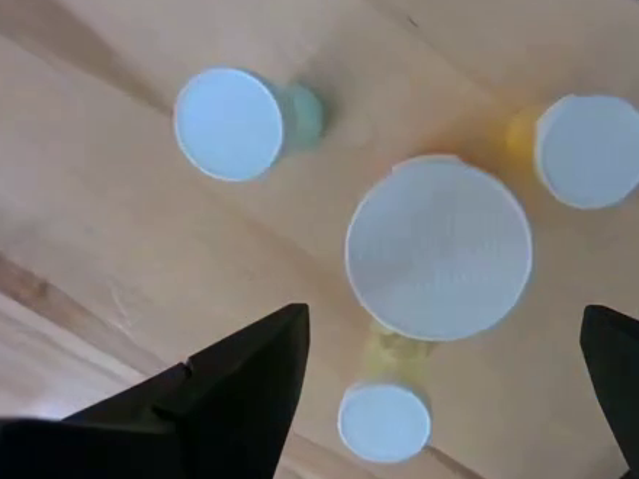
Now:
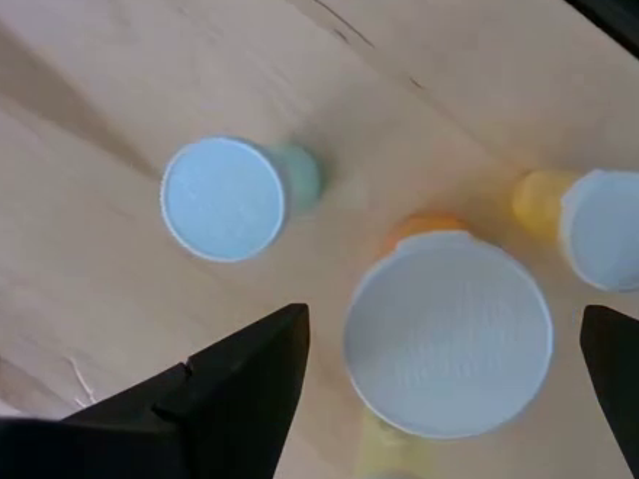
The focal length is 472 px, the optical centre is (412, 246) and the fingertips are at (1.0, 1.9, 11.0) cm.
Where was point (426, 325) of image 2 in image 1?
[415, 238]
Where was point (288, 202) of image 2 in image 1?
[288, 128]
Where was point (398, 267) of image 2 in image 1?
[394, 188]
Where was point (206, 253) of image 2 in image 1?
[214, 172]
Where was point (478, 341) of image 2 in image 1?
[463, 255]
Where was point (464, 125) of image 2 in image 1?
[460, 64]
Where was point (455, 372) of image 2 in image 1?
[443, 282]
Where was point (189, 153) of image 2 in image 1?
[198, 81]
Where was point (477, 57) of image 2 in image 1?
out of view
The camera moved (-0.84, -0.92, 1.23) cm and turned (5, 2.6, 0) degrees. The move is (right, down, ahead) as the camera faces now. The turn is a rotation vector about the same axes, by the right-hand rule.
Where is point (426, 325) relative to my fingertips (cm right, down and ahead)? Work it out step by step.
Match in image 1: (415, 238)
Lens distortion: small
Without the rotation = (415, 238) rotated by (-5, -2.6, 0) degrees = (394, 279)
Shift in y = 279 - 325 = -46 px
Pixels from centre = 279 - 246 = 33 px
Depth = (focal length * move down - pixels from centre * move ahead) / shift = (472 * (-0.92) - 33 * 1.23) / (-46) = (-434.24 - 40.59) / (-46) = -474.83 / (-46) = 10.3 cm
Right of the camera = (x - centre x) * depth / focal length = (426 - 412) * 10.3 / 472 = 0.3 cm
Down from the camera = (y - centre y) * depth / focal length = (325 - 246) * 10.3 / 472 = 1.7 cm
Offset = (right, down, depth) - fingertips = (0.3, 1.7, 10.3) - (1.0, 1.9, 11.0) = (-0.7, -0.2, -0.7) cm
Would closing now pinch that exact spot? yes
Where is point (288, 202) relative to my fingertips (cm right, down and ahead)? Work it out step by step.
Match in image 1: (288, 128)
Lens distortion: small
Without the rotation = (288, 128) rotated by (-5, -2.6, 0) degrees = (267, 170)
Shift in y = 170 - 202 = -32 px
Pixels from centre = 170 - 246 = -76 px
Depth = (focal length * move down - pixels from centre * move ahead) / shift = (472 * (-0.92) - (-76) * 1.23) / (-32) = (-434.24 - (-93.48)) / (-32) = -340.76 / (-32) = 10.6 cm
Right of the camera = (x - centre x) * depth / focal length = (288 - 412) * 10.6 / 472 = -2.8 cm
Down from the camera = (y - centre y) * depth / focal length = (202 - 246) * 10.6 / 472 = -1.0 cm
Offset = (right, down, depth) - fingertips = (-2.8, -1.0, 10.6) - (1.0, 1.9, 11.0) = (-3.8, -2.9, -0.4) cm
Would closing now pinch that exact spot? no
